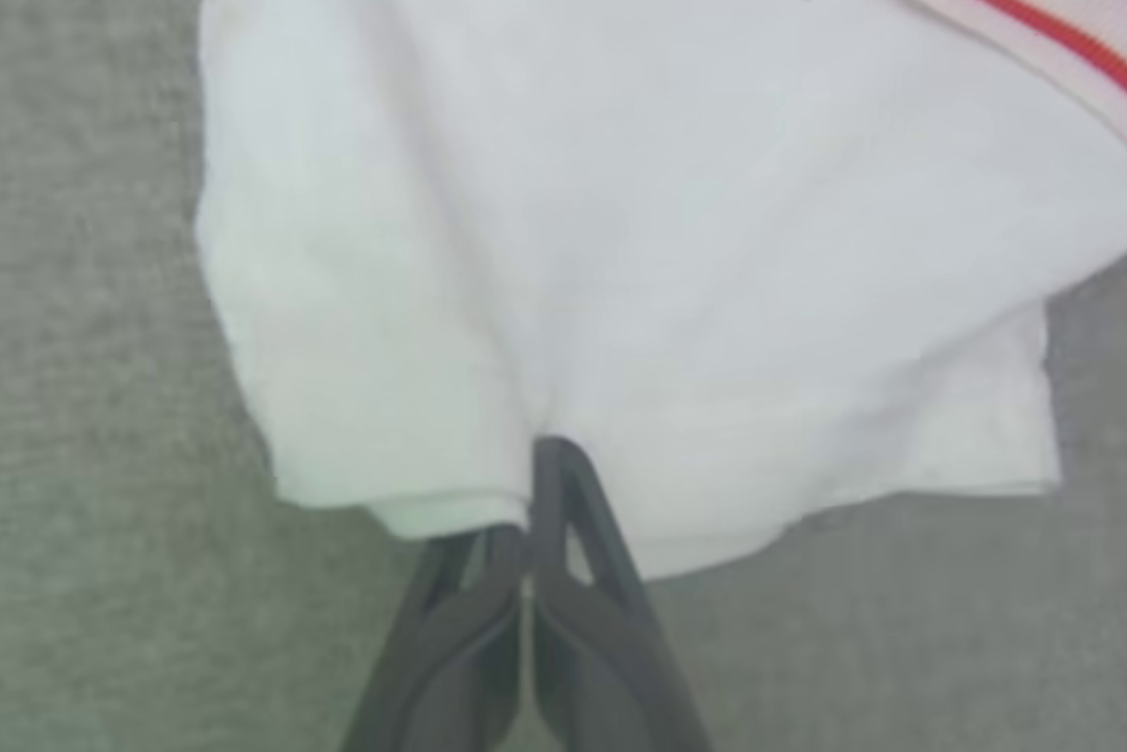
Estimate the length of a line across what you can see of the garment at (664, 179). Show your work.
Physical span ≈ 12.1 cm
Edge pixels: (206, 108), (1124, 252)
Span in pixels = √((1124 - 206)² + (252 - 108)²) = 929 px
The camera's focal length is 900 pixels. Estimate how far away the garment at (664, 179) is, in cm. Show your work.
Depth = focal length × physical span / span in pixels = 900 × 12.1 / 929 = 11.7 cm
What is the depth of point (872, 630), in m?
0.124
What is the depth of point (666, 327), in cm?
11.4
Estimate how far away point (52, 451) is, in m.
0.104
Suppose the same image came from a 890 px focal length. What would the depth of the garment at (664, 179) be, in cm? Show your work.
Depth = focal length × physical span / span in pixels = 890 × 12.1 / 929 = 11.6 cm
